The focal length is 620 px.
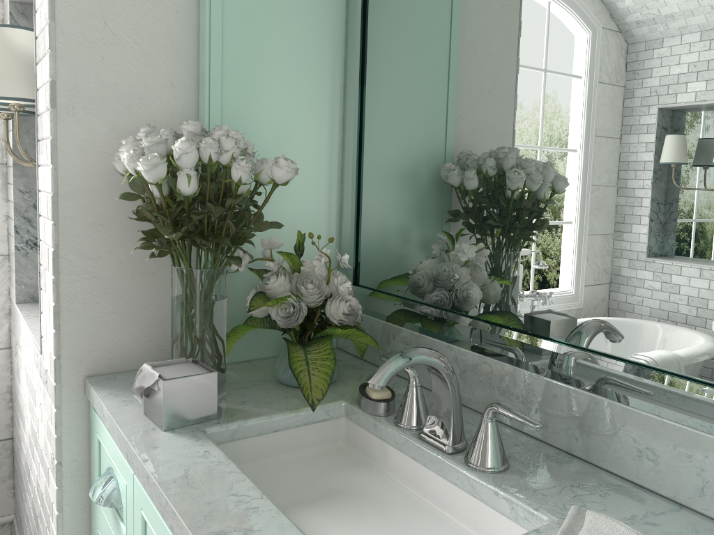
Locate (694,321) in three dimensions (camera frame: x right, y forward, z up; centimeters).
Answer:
(55, 100, -13)

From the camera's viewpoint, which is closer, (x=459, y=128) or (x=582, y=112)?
(x=582, y=112)

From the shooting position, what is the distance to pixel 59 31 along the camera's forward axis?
1.45 m

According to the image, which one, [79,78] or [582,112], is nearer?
[582,112]

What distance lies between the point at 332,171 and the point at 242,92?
0.35 metres

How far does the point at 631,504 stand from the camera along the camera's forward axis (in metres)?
1.02

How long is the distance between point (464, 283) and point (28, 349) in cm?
145

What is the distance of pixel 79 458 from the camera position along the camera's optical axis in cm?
157

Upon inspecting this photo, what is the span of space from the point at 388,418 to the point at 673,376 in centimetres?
59

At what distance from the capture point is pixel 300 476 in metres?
1.31

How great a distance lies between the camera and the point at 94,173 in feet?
5.01

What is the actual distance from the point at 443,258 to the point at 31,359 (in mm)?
1352

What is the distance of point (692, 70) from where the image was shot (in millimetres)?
995

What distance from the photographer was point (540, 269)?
126cm

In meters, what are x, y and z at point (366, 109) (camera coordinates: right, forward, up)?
(0.03, 1.76, 0.38)

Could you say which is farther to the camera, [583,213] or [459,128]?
[459,128]

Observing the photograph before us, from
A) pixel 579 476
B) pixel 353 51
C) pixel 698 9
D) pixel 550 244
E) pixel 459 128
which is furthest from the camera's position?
pixel 353 51

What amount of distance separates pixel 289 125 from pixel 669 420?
119 cm

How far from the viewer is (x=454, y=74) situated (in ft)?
4.78

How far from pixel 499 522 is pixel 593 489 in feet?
0.57

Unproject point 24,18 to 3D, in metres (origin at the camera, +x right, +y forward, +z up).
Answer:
(-1.19, 2.21, 0.80)

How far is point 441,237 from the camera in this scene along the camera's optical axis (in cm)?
151

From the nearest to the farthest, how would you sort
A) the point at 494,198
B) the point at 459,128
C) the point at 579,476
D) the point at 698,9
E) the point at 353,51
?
the point at 698,9, the point at 579,476, the point at 494,198, the point at 459,128, the point at 353,51
